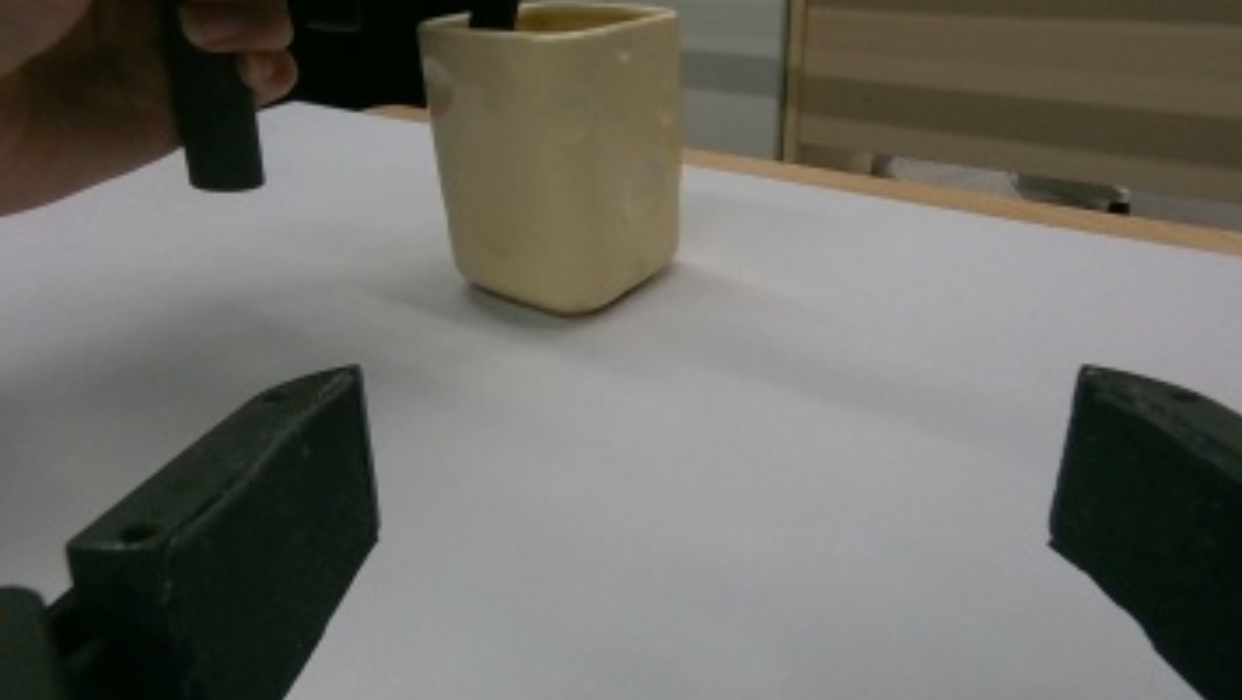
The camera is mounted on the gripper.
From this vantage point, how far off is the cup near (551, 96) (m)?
~0.259 m
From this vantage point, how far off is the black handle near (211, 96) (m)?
~0.247 m
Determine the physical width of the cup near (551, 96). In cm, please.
~9.7 cm
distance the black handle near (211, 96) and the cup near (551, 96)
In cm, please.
~11.0 cm
